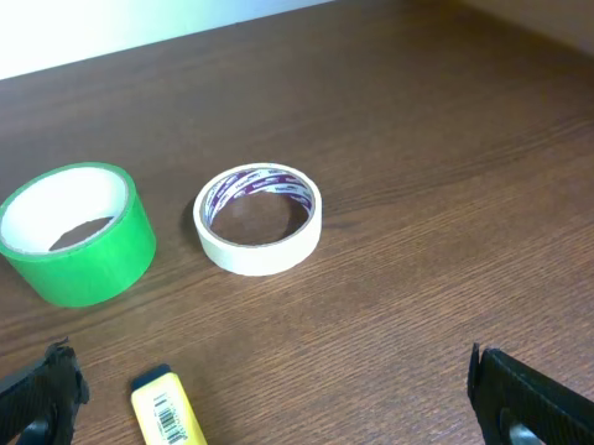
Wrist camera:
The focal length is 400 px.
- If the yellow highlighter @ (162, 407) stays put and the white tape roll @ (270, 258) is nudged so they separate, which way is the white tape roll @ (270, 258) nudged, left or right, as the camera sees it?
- Right
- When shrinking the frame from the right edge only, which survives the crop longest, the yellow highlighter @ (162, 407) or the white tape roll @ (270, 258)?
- The yellow highlighter
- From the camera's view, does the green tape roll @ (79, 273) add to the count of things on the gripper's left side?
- Yes
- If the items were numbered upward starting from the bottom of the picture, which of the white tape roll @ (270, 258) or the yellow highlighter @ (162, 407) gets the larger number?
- The white tape roll
